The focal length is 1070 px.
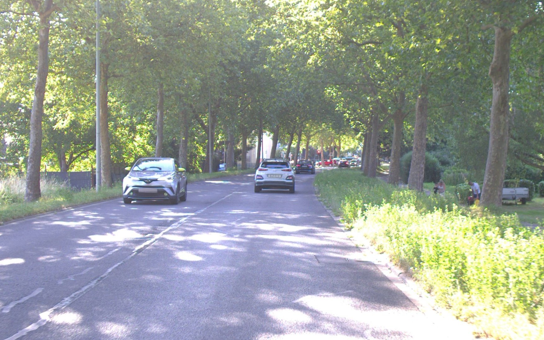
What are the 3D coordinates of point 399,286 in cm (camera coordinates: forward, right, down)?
(1323, 158, 143)

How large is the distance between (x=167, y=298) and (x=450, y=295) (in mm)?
3007

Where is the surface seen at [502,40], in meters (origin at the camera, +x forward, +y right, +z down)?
(33.12, 7.15, -3.98)

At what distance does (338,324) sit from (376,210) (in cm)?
1273

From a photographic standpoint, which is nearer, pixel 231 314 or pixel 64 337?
pixel 64 337

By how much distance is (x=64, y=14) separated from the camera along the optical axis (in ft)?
126

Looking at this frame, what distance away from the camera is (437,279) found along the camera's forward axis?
12295mm

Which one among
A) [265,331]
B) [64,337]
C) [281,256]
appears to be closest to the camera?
[64,337]

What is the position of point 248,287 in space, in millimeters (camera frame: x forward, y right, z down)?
(12604, -272, 1377)

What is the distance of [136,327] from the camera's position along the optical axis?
31.4 ft

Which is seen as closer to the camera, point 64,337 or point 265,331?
point 64,337

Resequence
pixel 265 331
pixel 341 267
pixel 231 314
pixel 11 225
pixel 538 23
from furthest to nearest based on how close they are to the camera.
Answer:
pixel 538 23 > pixel 11 225 > pixel 341 267 > pixel 231 314 > pixel 265 331

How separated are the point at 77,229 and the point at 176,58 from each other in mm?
24931

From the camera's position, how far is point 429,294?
12140 millimetres

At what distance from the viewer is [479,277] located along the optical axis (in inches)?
408

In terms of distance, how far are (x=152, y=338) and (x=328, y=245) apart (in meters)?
10.5

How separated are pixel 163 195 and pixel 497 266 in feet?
83.1

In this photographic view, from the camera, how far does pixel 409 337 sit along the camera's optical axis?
937cm

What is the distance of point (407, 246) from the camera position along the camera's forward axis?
49.4 ft

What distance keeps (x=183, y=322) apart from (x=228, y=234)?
10910 millimetres

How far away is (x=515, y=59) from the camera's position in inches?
1094

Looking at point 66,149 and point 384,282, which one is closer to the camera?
point 384,282

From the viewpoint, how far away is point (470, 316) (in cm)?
1003
